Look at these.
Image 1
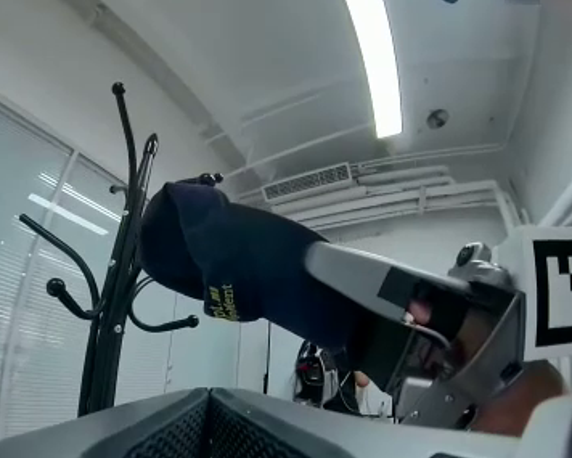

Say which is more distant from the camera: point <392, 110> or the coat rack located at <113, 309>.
Point <392, 110>
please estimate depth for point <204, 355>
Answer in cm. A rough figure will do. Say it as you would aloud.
One hundred eighty-four centimetres
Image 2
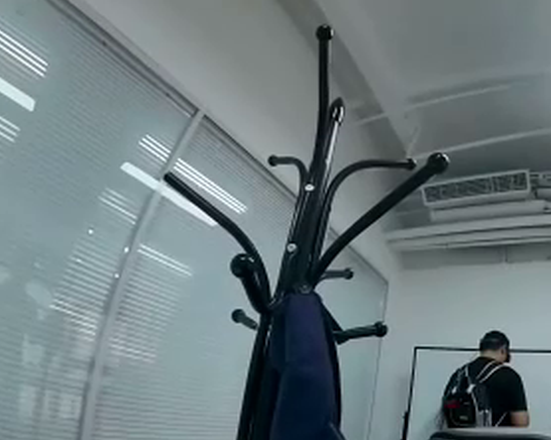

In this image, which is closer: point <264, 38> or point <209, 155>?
Point <209, 155>
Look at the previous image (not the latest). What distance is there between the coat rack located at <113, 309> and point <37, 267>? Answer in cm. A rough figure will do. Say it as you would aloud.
One hundred three centimetres
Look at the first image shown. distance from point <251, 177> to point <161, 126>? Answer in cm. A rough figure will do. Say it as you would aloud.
One hundred twenty-nine centimetres
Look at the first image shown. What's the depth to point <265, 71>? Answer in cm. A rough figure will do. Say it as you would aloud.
One hundred eighty-six centimetres
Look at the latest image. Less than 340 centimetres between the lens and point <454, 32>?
Yep
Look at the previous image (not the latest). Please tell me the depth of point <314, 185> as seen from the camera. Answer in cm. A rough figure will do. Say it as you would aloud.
Two hundred thirty-seven centimetres
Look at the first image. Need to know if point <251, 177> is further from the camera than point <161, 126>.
Yep
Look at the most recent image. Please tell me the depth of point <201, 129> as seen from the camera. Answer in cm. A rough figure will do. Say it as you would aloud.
One hundred fifty-seven centimetres
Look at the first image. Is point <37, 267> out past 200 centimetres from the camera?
Nope
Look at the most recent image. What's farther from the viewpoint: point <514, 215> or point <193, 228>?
Point <514, 215>
